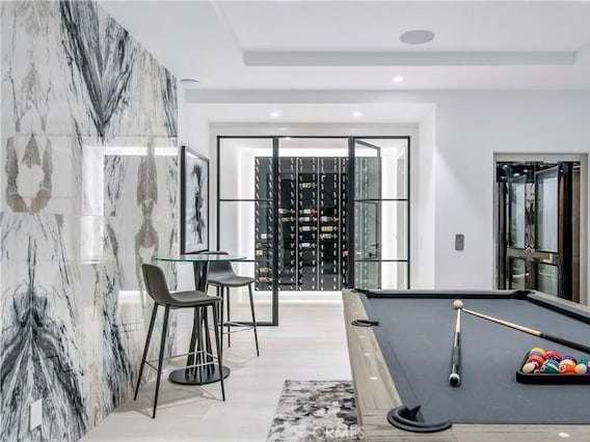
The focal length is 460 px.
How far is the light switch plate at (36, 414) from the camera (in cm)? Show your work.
Opposite edges: (36, 400), (36, 428)
True size ≈ 13.2 cm
Size in pixels = 428 - 400 = 28 px
Depth = focal length * true size / size in pixels = 460 * 13.2 / 28 = 216.9 cm
